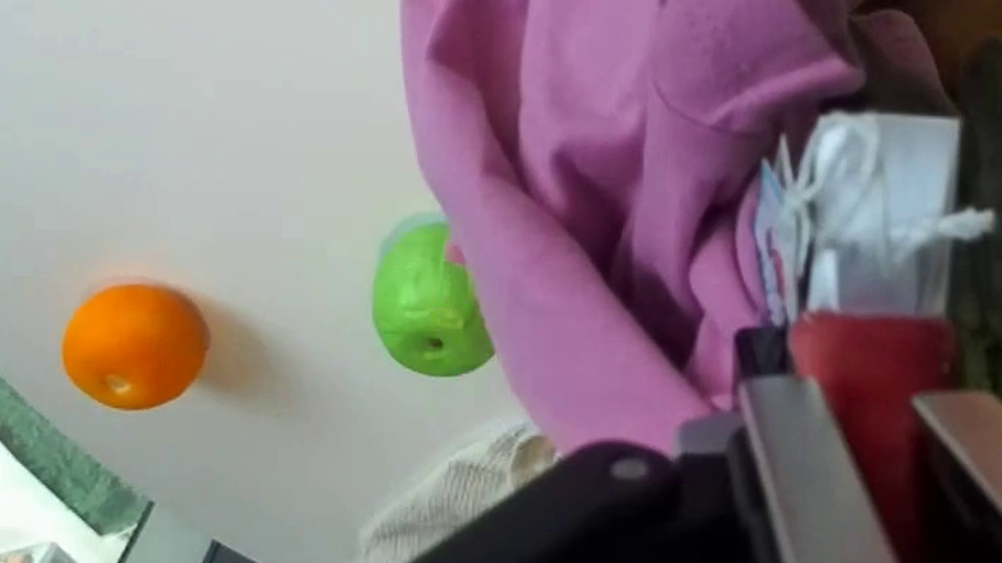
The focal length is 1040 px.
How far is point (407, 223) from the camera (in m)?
0.577
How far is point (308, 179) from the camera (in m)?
0.562
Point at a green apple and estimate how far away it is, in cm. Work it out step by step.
Location: (424, 297)
Endpoints: (398, 229), (446, 375)
Apparent size = sqrt((446 - 398)**2 + (375 - 229)**2) = 154 px
True size ~ 8.2 cm
Depth = focal length * true size / apparent size = 1040 * 8.2 / 154 = 55.4 cm
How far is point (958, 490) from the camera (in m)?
0.120
